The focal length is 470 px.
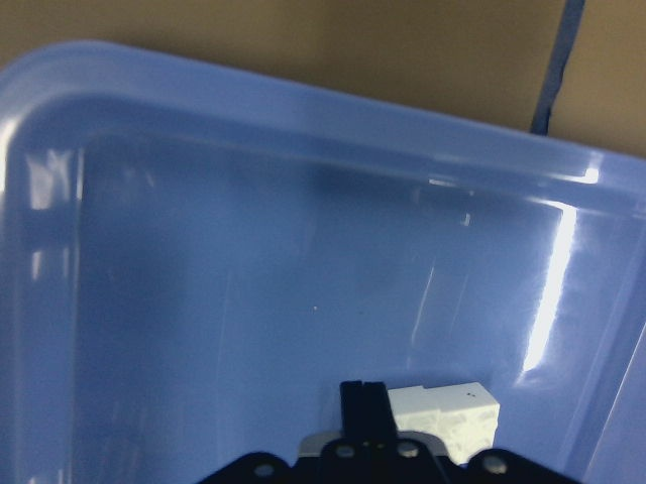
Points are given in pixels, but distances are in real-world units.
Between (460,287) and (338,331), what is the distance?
6.2 centimetres

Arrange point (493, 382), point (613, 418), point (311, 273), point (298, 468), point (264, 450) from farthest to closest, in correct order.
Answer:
1. point (613, 418)
2. point (493, 382)
3. point (264, 450)
4. point (311, 273)
5. point (298, 468)

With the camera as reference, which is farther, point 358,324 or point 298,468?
point 358,324

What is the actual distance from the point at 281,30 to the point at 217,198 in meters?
0.064

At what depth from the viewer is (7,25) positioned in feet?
0.467

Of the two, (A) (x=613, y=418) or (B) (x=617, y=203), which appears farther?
(A) (x=613, y=418)

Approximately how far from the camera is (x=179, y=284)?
182mm

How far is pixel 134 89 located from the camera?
0.149m

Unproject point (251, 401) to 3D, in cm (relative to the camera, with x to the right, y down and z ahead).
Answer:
(-3.3, 7.0, 20.7)

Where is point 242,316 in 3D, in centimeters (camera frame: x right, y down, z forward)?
(-3.4, 3.0, 19.3)

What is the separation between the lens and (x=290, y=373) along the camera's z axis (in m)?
0.208

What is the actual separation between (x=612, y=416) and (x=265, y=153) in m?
0.255

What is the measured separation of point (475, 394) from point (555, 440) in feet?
0.280

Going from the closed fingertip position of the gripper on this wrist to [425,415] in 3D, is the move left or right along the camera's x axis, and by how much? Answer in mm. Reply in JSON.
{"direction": "right", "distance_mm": 32}

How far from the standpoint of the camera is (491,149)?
198mm

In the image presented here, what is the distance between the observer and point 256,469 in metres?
0.104

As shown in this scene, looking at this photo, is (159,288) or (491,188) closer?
(159,288)

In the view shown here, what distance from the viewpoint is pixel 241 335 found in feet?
0.642

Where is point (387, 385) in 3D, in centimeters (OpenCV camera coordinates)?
(3.0, 6.8, 22.5)

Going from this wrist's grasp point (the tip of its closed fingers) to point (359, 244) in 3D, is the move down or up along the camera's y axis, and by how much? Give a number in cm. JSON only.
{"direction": "up", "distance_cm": 5.7}

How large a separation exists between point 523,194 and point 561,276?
0.175 feet

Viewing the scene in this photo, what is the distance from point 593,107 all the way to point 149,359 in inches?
8.72

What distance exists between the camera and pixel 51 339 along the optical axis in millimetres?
168

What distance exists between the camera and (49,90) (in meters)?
0.136

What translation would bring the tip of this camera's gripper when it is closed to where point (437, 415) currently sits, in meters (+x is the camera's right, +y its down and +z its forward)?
(0.038, 0.021, 0.052)

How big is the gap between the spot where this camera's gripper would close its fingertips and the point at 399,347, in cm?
6.5

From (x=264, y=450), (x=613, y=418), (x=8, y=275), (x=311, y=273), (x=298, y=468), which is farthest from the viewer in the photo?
(x=613, y=418)
